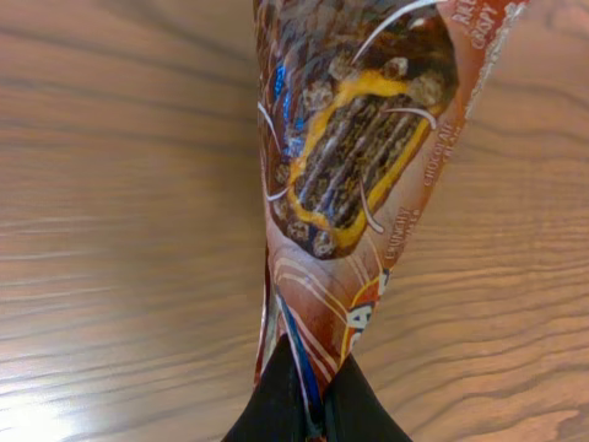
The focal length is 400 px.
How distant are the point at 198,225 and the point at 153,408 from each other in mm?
89

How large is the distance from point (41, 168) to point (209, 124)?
7.6 centimetres

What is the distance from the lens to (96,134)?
0.590 ft

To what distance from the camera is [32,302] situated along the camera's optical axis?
0.173 m

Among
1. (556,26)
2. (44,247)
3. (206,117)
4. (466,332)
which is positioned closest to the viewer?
(44,247)

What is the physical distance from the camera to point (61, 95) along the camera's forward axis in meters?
0.175

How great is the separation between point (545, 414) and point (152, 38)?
33.8cm

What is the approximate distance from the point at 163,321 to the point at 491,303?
0.201 meters

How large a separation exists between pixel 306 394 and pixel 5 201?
6.51 inches

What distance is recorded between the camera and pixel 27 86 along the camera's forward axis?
0.560ft

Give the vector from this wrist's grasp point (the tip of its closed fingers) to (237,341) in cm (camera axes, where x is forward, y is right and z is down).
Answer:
(10.8, -3.0, 2.7)

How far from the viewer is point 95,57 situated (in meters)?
0.179

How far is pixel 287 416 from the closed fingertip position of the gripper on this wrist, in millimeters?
38

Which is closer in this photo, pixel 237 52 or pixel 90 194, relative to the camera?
pixel 90 194

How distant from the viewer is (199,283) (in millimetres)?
196

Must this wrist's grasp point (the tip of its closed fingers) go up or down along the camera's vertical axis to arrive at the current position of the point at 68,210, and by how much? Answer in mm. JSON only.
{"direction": "up", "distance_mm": 39}

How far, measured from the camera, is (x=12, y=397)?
171mm

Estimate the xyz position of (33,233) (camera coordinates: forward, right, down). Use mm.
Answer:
(173, -112, 6)

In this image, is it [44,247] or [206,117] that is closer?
[44,247]

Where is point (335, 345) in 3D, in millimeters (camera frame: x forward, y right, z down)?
(71, 7, 22)

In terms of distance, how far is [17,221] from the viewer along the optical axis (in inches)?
6.72

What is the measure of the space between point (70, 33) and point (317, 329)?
17.8 centimetres

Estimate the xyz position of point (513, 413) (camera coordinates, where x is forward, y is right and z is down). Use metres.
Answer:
(0.263, 0.147, 0.129)

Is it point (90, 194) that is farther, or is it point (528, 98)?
point (528, 98)

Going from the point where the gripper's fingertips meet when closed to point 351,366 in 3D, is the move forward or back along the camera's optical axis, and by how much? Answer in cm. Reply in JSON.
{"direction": "back", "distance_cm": 2.2}

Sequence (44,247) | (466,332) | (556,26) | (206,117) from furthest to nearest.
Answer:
(556,26) → (466,332) → (206,117) → (44,247)

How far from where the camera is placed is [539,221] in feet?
0.880
